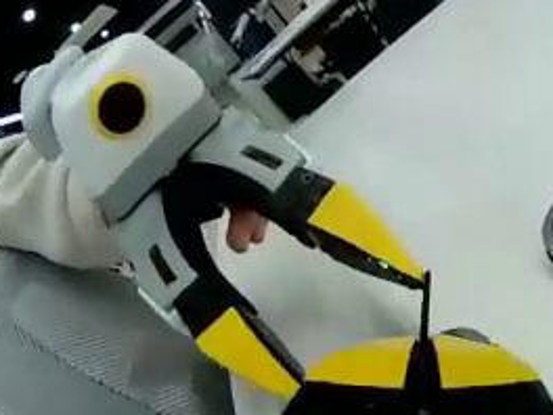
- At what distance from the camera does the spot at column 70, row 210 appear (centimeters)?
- About 29.2 cm from the camera.
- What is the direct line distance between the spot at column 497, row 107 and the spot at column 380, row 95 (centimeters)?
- Somewhere around 21.2 cm.
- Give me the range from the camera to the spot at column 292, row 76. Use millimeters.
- Roughly 4018 mm from the viewpoint.
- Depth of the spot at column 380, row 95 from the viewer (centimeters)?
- Around 47.7 cm.
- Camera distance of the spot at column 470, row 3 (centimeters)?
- Looks like 50.2 cm.
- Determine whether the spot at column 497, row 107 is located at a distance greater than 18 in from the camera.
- No.
